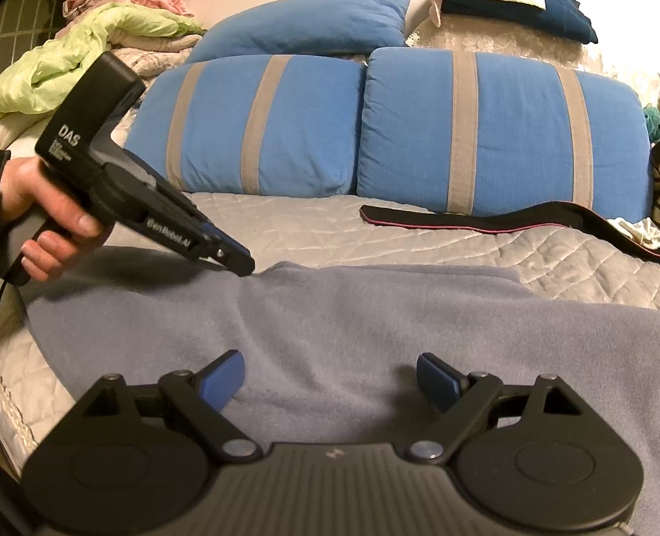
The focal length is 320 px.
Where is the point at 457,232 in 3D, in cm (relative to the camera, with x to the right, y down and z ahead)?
(17.7, -5.1, 42.2)

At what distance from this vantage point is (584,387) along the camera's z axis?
0.409 ft

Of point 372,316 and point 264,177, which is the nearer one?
point 372,316

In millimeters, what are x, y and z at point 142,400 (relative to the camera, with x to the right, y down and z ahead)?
(-55, 38, 76)

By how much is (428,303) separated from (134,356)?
189 mm

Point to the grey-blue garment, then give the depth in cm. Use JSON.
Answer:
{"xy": [377, 316], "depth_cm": 19.8}

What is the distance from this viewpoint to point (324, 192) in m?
0.565

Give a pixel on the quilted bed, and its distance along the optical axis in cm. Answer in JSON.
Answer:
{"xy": [570, 260], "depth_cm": 31.3}

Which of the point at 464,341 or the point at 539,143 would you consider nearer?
the point at 464,341

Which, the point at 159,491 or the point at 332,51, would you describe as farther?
the point at 332,51

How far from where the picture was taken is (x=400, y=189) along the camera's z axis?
522 mm

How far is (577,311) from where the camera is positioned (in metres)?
0.171

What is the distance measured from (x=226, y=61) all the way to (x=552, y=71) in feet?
2.267

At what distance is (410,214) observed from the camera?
465 millimetres

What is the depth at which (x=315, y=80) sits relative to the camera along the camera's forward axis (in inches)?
21.97

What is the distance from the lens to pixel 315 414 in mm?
135

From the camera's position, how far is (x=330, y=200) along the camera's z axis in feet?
1.752

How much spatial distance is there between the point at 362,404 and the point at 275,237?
10.56 inches

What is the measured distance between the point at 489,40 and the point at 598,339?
0.673m
